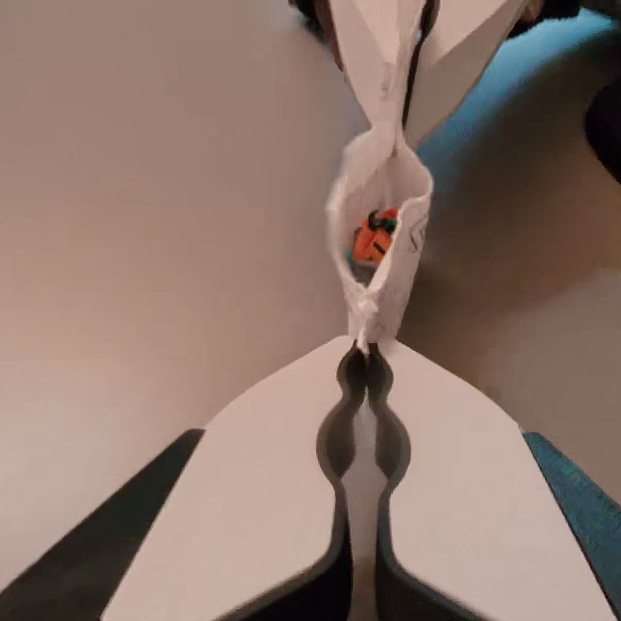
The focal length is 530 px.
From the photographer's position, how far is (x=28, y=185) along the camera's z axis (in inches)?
9.51

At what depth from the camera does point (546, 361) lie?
0.197 meters

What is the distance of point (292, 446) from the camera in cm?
8.9

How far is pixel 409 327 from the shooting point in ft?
0.674

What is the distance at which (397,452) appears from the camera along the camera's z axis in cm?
9.3

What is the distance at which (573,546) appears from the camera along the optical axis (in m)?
0.066

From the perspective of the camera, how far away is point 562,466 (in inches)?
3.19

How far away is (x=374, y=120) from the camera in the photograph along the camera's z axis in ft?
0.515

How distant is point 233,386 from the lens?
18.9 cm
